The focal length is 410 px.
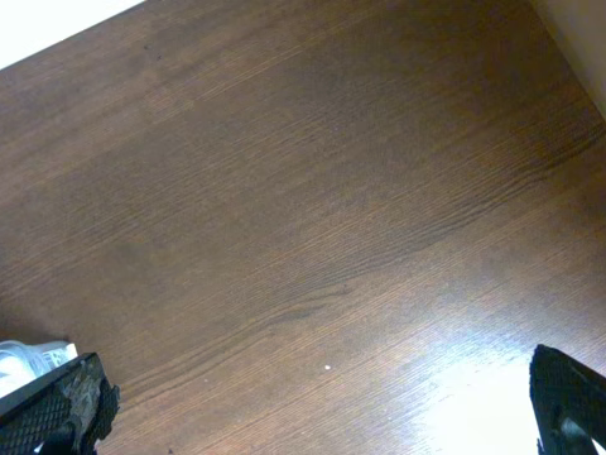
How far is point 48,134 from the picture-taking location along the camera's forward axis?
1.537 ft

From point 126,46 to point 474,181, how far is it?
442 millimetres

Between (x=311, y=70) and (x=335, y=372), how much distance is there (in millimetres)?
349

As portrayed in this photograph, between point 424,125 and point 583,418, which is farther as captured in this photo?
point 424,125

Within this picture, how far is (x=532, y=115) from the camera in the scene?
0.491 metres

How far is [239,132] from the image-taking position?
1.561 feet

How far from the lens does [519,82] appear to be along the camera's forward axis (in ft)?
1.627

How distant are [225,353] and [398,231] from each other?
0.769ft

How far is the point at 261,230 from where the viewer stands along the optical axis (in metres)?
0.462

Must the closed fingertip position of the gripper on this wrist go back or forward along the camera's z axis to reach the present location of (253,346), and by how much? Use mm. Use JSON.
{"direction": "forward", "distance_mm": 351}

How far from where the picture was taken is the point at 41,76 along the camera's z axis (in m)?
0.477

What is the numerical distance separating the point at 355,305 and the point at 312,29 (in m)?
0.332

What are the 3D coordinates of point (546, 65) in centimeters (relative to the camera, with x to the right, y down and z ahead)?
(30.0, -20.0, 50.0)

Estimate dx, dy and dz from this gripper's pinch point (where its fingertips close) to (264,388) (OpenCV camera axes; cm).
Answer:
(-4.1, 13.9, 34.6)

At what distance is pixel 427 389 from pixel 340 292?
0.142 meters

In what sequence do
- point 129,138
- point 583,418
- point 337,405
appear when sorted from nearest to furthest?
point 583,418, point 337,405, point 129,138

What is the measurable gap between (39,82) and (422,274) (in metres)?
0.497

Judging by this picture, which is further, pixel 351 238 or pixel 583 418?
pixel 351 238

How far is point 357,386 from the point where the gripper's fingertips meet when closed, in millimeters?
381

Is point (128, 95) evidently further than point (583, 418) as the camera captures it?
Yes

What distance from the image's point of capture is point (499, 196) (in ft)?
1.564

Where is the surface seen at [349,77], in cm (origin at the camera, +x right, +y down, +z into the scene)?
(5.5, -17.9, 48.9)

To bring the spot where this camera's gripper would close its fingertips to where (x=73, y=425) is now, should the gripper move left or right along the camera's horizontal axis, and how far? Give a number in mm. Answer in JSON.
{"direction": "left", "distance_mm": 46}

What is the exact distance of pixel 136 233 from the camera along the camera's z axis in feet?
1.500

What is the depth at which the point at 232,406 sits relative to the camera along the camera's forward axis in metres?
0.438

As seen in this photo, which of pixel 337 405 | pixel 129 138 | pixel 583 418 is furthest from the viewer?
pixel 129 138

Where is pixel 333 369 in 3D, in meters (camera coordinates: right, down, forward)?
(0.034, 0.155, 0.446)
